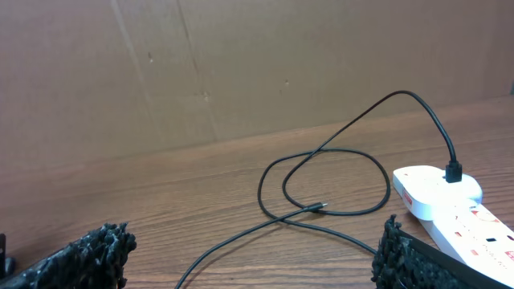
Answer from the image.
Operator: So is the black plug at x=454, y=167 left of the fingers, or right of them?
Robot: Right
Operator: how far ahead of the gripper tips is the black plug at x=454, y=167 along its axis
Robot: ~16.7 cm
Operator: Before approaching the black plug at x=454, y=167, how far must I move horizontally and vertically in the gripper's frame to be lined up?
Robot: Right 20.9 cm, down 6.5 cm
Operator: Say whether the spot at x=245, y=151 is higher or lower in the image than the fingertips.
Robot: Higher
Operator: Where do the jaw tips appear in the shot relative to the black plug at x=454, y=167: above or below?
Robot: Below
